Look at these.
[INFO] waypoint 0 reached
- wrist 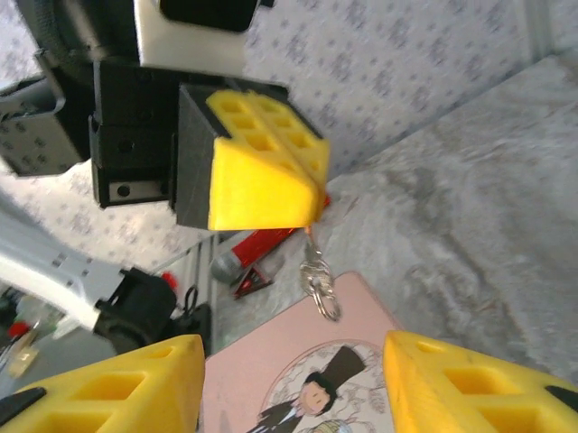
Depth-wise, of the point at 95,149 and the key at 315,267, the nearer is the key at 315,267.
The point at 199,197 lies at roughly 133 mm from the camera.
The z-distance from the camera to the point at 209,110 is 128 mm.
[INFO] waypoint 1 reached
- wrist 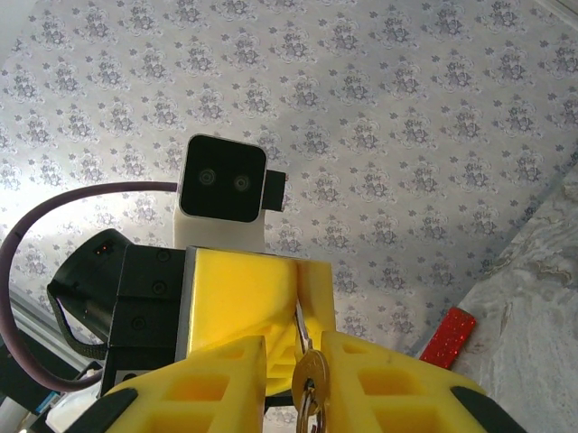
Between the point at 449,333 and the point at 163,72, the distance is 649 mm.
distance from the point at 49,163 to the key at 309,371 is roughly 771 mm
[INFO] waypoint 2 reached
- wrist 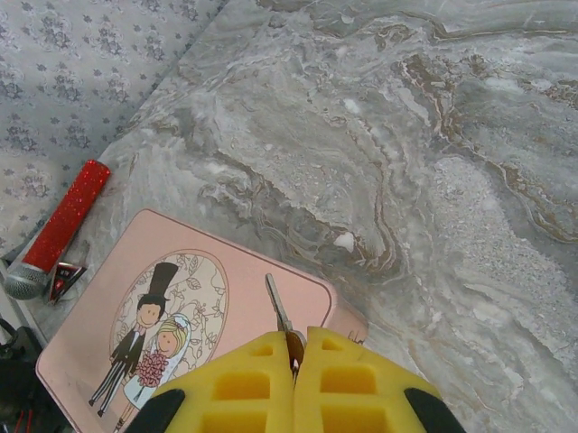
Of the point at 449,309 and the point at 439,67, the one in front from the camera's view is the point at 449,309.
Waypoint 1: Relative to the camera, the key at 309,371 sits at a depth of 84 mm.
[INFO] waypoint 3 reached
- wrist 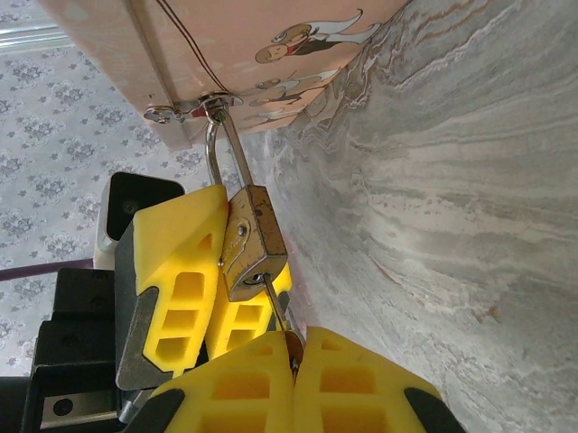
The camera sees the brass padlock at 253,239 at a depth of 105 mm.
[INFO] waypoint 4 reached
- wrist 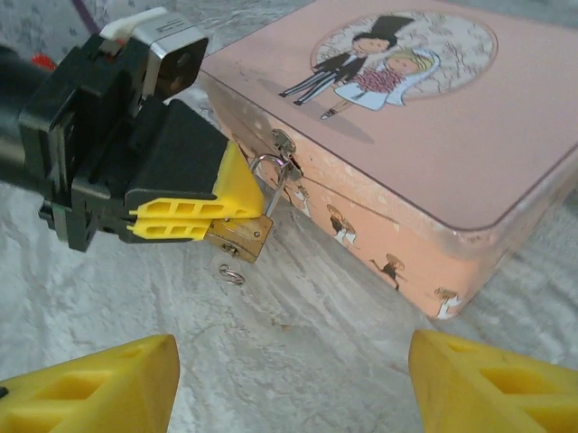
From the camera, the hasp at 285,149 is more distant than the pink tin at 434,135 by 38 mm.
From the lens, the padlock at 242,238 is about 183 mm away.
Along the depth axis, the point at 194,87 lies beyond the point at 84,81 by 287 mm.
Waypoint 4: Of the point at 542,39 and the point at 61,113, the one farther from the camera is the point at 542,39.
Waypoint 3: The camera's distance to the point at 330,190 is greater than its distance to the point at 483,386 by 96 mm.
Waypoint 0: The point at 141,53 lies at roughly 146 mm from the camera.
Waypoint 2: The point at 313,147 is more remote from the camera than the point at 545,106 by 102 mm.
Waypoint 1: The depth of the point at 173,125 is 651 mm.
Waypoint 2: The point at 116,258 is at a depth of 341 mm.
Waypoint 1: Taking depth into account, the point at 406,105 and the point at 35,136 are 699 mm apart.
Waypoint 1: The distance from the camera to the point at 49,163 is 677 mm.
